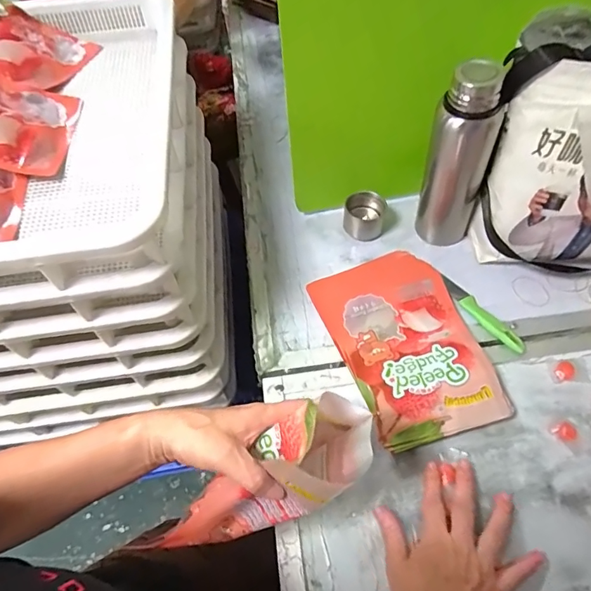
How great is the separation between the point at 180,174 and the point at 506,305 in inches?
18.06

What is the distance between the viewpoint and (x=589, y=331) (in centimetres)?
59.6

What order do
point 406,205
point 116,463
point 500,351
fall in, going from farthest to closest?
1. point 406,205
2. point 500,351
3. point 116,463

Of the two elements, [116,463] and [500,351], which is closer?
[116,463]

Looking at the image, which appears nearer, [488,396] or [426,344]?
[488,396]

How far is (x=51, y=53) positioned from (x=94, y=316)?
0.386 m

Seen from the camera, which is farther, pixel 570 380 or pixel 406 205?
pixel 406 205

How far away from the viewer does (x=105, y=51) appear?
648 mm

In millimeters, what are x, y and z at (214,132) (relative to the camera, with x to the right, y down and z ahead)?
(-181, -361, 1012)

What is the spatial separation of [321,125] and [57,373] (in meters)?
0.506

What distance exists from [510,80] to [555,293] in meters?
0.292

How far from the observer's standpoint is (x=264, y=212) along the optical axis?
764mm

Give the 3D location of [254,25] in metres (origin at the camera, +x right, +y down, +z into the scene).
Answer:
(-0.099, -0.654, 1.102)

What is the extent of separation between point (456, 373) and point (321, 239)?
0.294 metres

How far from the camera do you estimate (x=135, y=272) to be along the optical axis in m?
0.453

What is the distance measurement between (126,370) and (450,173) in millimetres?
497

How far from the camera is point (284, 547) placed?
474mm

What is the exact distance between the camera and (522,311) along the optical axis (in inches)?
24.28

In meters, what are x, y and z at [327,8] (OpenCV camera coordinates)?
(0.038, -0.343, 0.545)

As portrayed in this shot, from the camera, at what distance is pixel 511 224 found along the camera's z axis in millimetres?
593

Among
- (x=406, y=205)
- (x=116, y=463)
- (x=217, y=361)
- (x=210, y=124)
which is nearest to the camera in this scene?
(x=116, y=463)

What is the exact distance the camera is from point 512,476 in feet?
1.641

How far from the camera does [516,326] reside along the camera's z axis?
0.606 m
